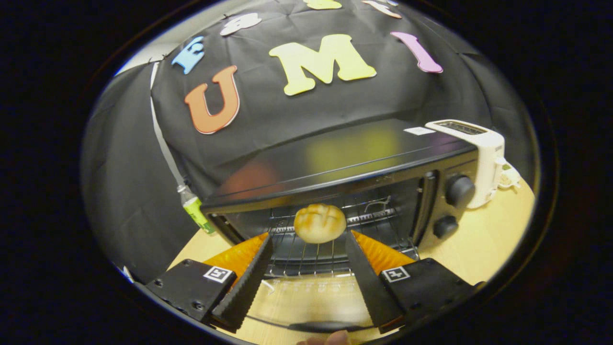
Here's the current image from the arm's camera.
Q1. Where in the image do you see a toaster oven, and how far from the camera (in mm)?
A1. [335, 177], 109 mm

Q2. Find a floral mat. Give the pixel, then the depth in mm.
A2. Not in this picture.

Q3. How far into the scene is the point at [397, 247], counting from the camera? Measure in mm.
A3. Approximately 171 mm.

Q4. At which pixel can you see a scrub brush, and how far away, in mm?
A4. Not found.

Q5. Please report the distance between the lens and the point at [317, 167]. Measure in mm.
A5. Approximately 139 mm.

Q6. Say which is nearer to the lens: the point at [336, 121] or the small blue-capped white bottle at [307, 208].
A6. Not in the image.

